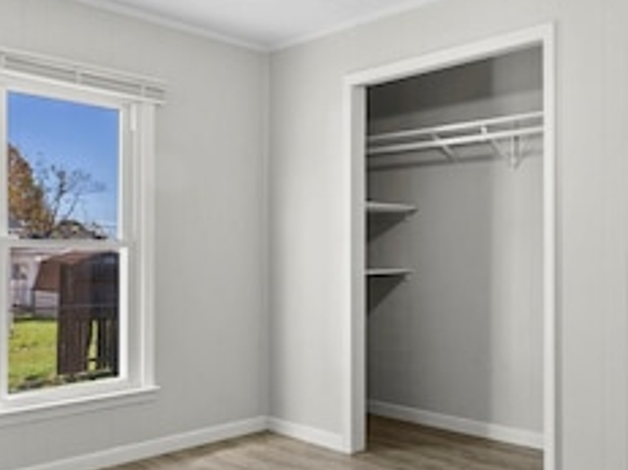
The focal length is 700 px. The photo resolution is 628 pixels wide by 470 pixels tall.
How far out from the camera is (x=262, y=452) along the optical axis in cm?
426

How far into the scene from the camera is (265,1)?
13.0 ft

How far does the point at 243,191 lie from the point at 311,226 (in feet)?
1.72

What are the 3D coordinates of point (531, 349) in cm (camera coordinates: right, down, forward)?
(137, 71, 417)

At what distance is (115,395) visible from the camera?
4113 mm

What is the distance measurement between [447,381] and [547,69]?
2.35 meters

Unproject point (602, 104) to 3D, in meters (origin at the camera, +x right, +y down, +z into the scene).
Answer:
(1.27, -0.57, 2.93)

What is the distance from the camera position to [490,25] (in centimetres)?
345

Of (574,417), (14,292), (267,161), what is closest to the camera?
(574,417)

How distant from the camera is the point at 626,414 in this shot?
9.18 ft

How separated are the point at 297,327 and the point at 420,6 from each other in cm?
211

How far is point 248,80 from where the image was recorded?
15.7ft

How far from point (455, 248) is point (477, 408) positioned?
1071mm

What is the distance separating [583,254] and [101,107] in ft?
9.12

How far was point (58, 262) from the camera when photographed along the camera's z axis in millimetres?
4072

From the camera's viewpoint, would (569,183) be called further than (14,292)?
No

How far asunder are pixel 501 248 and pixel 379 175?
1.24m

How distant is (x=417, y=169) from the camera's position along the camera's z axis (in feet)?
16.2

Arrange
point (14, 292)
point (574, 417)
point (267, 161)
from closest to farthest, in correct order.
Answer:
1. point (574, 417)
2. point (14, 292)
3. point (267, 161)

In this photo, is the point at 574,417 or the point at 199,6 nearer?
the point at 574,417

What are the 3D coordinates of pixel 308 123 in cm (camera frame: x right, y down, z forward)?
(1, -70, 456)

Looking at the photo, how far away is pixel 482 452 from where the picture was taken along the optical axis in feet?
13.3
